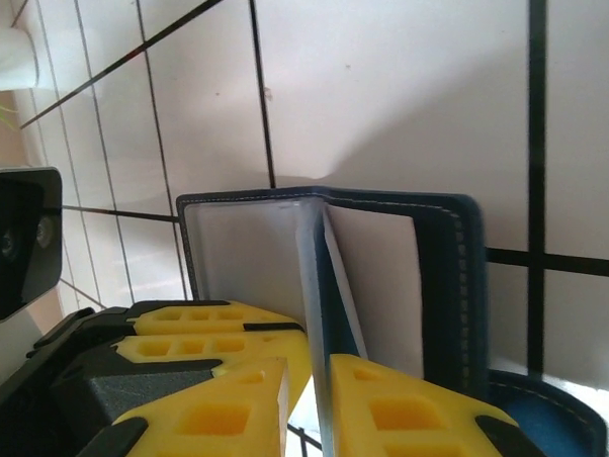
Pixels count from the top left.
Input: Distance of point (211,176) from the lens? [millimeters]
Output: 200 mm
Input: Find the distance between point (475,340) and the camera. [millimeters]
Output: 102 mm
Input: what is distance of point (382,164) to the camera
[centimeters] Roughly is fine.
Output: 13 cm
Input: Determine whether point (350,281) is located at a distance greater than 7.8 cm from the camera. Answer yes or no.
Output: yes
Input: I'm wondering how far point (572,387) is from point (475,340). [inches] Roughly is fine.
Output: 1 in
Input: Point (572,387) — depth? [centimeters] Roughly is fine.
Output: 10 cm
